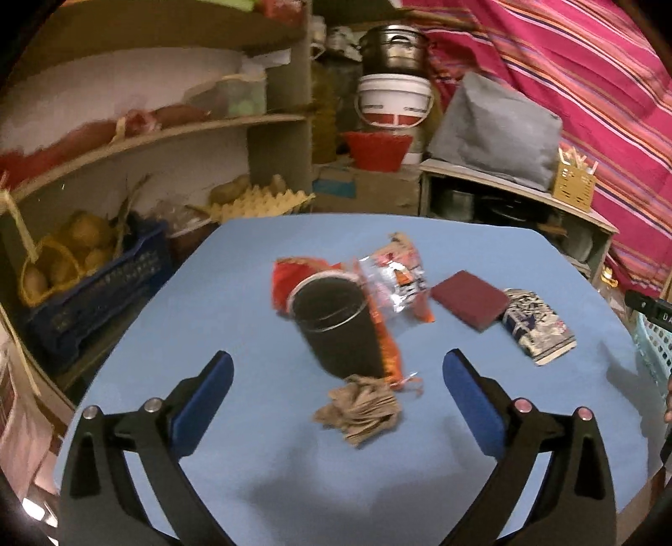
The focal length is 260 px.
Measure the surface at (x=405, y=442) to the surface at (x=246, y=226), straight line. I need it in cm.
approx 45.7 cm
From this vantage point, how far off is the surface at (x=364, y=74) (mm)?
808 mm or so.
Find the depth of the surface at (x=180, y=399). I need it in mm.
About 67 mm from the camera.
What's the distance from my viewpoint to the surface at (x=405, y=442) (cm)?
That's 16.0 cm.
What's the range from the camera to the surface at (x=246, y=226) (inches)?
Around 19.1 in.
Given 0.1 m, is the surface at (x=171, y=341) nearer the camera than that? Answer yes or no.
No.
